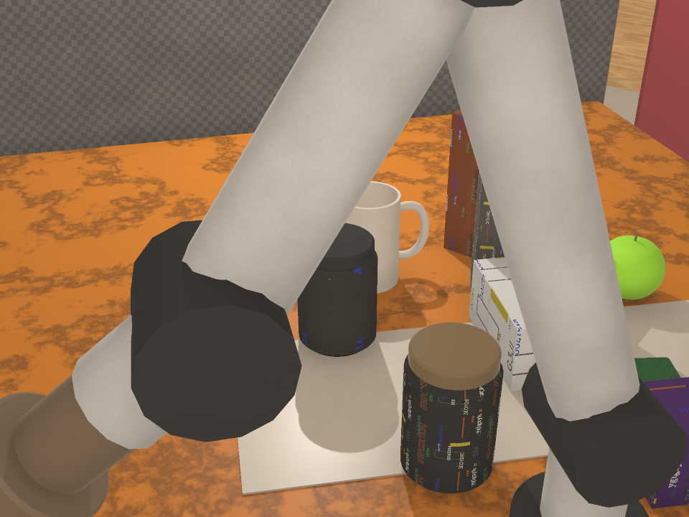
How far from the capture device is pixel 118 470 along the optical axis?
710 millimetres

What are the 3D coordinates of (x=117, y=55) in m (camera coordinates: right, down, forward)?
(-0.339, -0.303, 1.255)

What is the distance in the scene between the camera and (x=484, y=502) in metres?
0.68

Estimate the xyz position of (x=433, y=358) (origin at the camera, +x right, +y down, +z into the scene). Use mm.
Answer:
(67, 76, 638)

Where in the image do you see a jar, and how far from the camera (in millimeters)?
[341,296], 800 millimeters

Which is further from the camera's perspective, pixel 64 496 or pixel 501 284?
pixel 501 284

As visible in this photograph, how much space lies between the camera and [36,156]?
128.5 centimetres

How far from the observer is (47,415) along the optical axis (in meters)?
0.43

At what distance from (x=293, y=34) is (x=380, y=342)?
0.63 meters

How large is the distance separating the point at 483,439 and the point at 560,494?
8.6 centimetres

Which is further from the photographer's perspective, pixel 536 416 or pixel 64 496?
pixel 536 416

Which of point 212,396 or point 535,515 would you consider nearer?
point 212,396

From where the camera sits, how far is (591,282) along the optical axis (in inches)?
18.67

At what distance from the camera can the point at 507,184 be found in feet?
1.45

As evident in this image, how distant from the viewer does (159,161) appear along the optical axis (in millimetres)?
1269

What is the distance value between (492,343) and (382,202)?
33.8cm

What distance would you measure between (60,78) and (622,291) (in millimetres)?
857

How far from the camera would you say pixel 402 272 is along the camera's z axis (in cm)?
98.7
